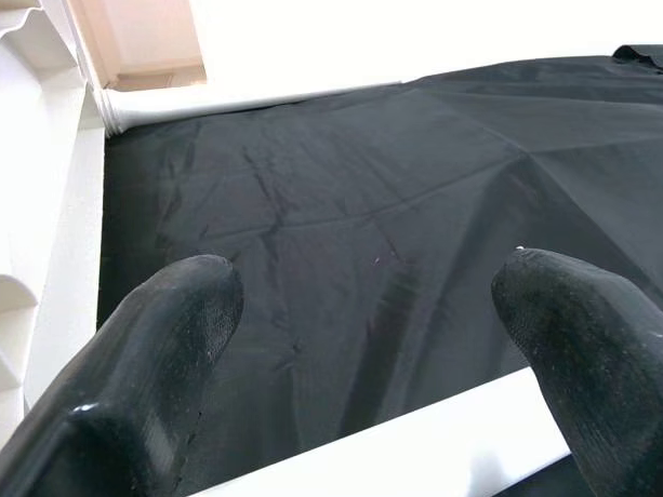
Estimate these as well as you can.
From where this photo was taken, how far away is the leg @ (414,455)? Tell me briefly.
About 0.148 m from the camera.
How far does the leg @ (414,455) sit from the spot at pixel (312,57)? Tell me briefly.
0.509 m
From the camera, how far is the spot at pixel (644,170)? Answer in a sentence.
It's roughly 0.330 m from the lens.
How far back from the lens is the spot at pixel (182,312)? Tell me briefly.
Maybe 0.071 m.
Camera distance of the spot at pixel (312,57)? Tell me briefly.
Approximately 0.550 m.
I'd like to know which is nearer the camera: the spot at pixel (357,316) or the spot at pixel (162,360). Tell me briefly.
The spot at pixel (162,360), by the look of it.
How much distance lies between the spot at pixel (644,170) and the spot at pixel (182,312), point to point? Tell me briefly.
Close to 0.374 m.
